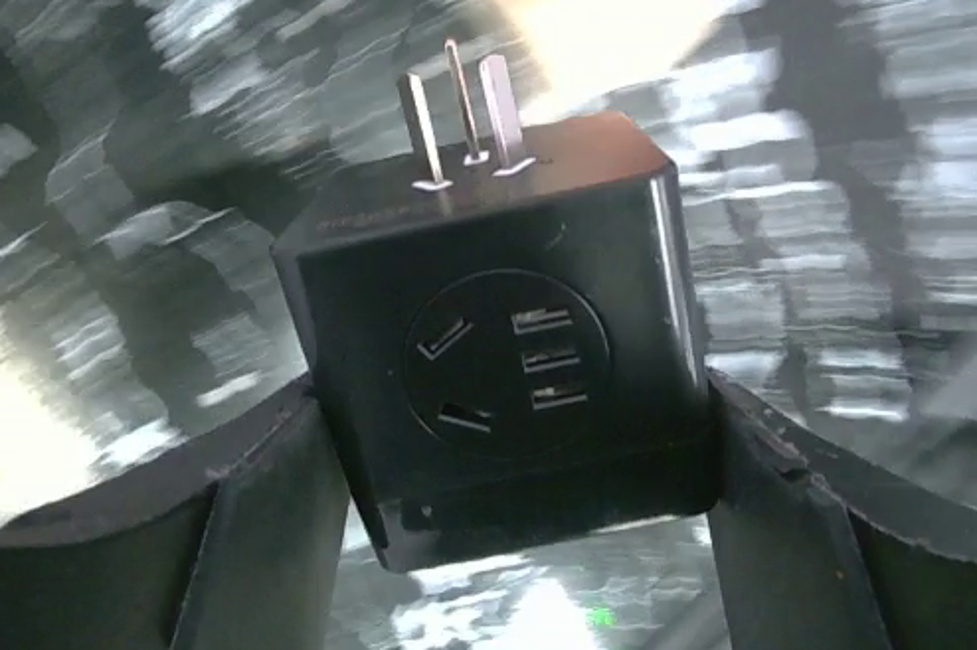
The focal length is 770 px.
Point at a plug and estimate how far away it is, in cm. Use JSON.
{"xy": [491, 301], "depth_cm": 11.2}
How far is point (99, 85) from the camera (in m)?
0.235
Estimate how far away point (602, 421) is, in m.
0.119
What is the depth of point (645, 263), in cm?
11.2
